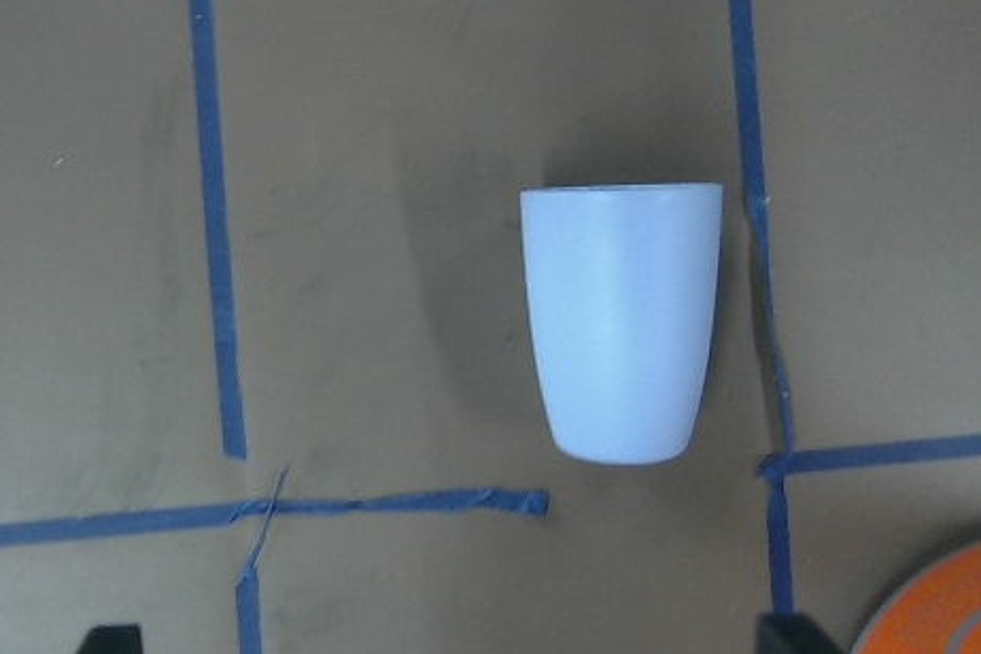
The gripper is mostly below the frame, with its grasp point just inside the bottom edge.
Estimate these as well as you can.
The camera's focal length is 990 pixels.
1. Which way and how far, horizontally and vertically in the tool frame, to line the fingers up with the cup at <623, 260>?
Right by 3 inches, up by 2 inches
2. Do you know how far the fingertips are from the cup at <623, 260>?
About 9 inches
